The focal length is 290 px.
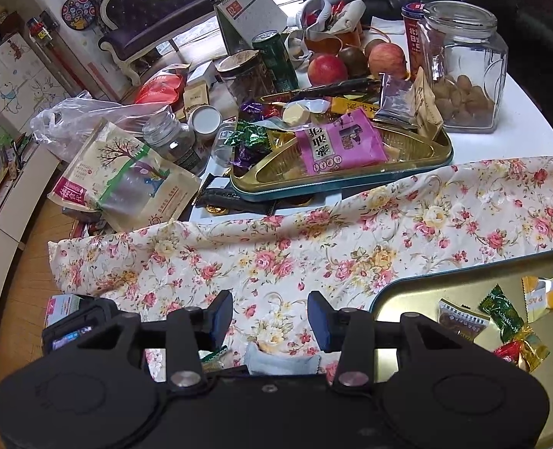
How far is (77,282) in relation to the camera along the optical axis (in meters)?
0.400

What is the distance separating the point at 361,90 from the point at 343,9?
381 mm

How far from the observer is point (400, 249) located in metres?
0.302

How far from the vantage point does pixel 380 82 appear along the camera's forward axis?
0.367 metres

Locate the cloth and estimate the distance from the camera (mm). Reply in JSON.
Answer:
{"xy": [303, 252], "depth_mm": 346}

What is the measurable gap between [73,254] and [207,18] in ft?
6.551

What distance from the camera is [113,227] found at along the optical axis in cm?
38.8

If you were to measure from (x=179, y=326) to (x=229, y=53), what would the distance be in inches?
22.44

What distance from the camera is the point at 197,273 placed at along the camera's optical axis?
38.2cm

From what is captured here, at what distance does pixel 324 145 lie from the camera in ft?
1.109

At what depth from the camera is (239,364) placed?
294 millimetres

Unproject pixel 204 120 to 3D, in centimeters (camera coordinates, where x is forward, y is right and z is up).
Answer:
(45.8, -12.4, 17.8)

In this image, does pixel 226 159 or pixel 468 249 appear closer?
pixel 468 249

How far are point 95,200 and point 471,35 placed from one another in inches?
22.68

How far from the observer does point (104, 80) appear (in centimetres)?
183.8

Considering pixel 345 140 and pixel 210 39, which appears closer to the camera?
pixel 345 140

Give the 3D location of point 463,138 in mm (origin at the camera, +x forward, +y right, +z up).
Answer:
(350, 282, 129)

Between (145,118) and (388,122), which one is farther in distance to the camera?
(145,118)

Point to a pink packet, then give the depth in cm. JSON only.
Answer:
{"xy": [341, 144], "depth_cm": 33.3}

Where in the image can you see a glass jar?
(459, 63)
